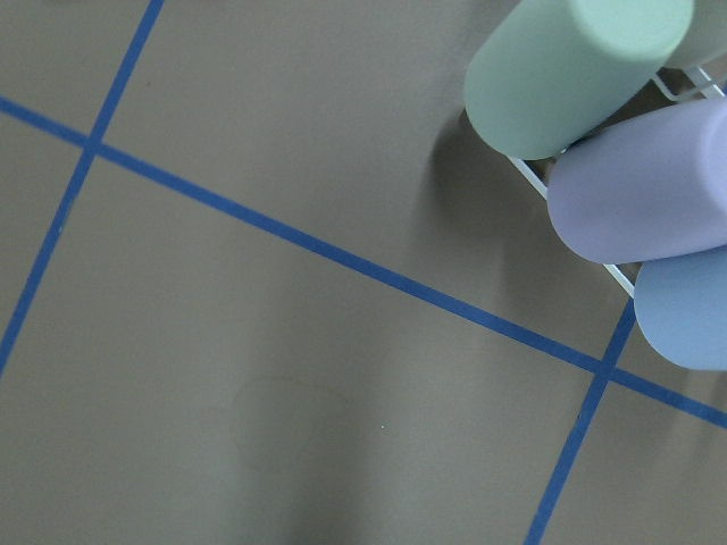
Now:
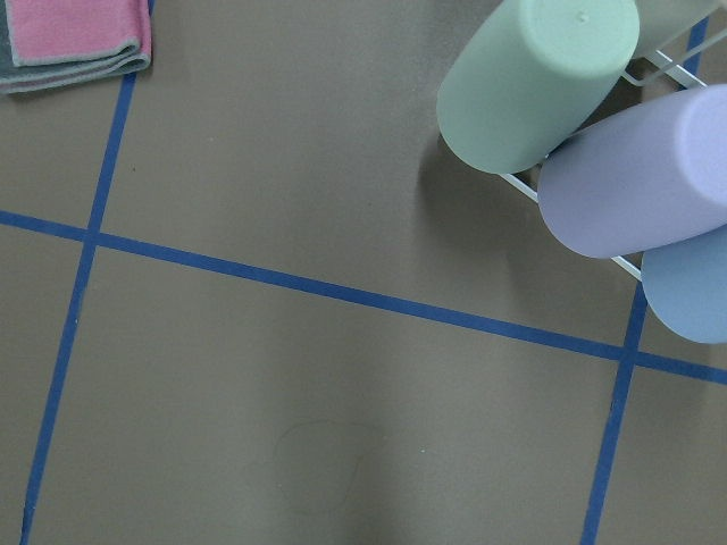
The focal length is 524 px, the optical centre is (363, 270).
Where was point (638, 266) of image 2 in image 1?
[633, 279]
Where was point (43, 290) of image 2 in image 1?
[32, 190]
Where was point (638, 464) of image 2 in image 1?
[593, 480]
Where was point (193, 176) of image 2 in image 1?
[206, 105]
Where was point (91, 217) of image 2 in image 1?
[95, 125]
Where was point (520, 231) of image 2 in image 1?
[524, 224]
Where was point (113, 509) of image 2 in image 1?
[60, 423]
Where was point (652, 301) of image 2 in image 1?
[641, 317]
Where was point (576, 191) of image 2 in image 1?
[589, 186]
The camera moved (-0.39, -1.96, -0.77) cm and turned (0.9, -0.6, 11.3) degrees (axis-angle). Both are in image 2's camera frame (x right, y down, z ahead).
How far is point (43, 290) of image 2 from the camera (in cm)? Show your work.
In image 1: (32, 190)
Lens distortion: small
With the camera's turn undone = (32, 190) rotated by (-0.9, 0.6, -11.3) degrees = (32, 264)
Shift in y = 264 - 290 = -26 px
Pixels from centre = 264 - 270 = -6 px
Depth = (focal length * move down - pixels from centre * move ahead) / shift = (524 * (-1.96) - (-6) * (-0.77)) / (-26) = (-1027.04 - 4.62) / (-26) = -1031.66 / (-26) = 39.7 cm
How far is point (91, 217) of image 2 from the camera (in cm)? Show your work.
In image 1: (95, 125)
Lens distortion: small
With the camera's turn undone = (95, 125) rotated by (-0.9, 0.6, -11.3) degrees = (81, 189)
Shift in y = 189 - 217 = -28 px
Pixels from centre = 189 - 270 = -81 px
Depth = (focal length * move down - pixels from centre * move ahead) / shift = (524 * (-1.96) - (-81) * (-0.77)) / (-28) = (-1027.04 - 62.37) / (-28) = -1089.41 / (-28) = 38.9 cm
